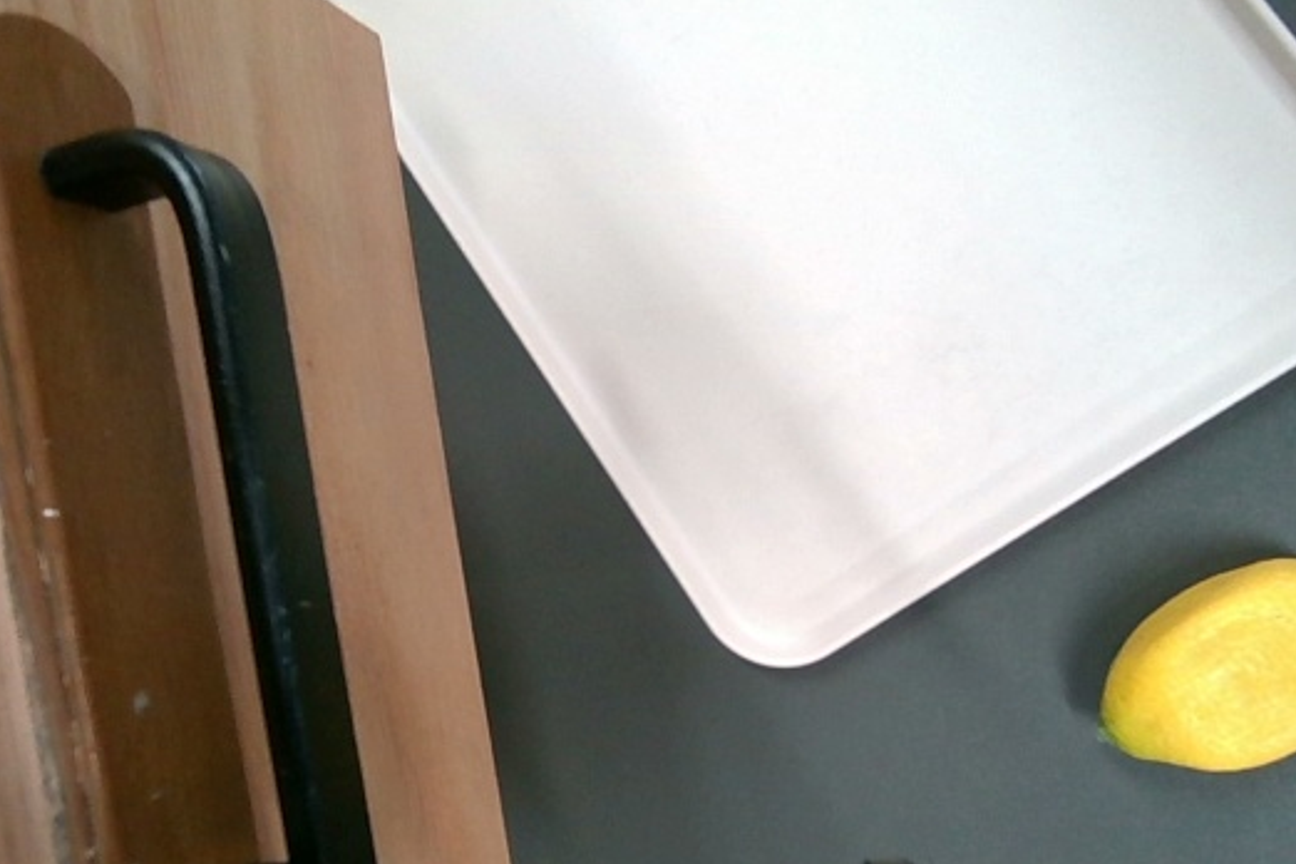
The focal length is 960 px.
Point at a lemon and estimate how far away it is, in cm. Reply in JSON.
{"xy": [1237, 669], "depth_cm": 29.0}
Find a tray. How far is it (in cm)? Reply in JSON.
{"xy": [870, 276], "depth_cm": 35.2}
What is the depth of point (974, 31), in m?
0.330
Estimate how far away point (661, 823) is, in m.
0.411
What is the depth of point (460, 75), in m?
0.403
